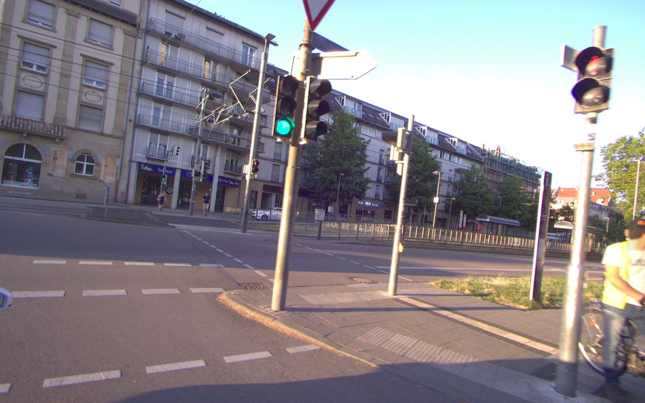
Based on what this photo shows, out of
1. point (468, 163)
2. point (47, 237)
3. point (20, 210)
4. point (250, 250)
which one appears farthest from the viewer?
point (468, 163)

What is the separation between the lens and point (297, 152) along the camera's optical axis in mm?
4646

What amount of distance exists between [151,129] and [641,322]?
34.1 m

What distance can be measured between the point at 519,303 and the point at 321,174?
32565 mm

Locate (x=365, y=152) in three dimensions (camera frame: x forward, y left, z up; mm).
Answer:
(41843, -5226, 7025)

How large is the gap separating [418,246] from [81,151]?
92.0ft

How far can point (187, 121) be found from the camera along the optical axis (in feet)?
107

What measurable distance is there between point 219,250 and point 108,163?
82.5ft

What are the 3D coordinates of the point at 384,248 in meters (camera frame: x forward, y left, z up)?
(17.81, -3.27, -1.95)

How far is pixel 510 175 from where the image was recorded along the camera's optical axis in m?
73.8

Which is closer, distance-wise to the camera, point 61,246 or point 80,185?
point 61,246

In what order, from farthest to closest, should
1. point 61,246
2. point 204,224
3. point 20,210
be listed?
point 204,224 > point 20,210 > point 61,246

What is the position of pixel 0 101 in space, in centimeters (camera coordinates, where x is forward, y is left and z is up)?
(2490, 2431, 790)

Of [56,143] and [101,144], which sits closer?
[56,143]

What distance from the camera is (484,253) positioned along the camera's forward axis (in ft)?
78.4

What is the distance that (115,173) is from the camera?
29.3 metres

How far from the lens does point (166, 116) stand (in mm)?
31516

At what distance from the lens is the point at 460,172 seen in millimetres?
65463

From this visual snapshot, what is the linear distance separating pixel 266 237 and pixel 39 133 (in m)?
23.6

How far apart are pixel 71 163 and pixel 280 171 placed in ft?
72.1

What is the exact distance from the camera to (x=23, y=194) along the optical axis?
25.9m

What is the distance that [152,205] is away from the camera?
3522 cm

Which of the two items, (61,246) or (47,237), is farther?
(47,237)
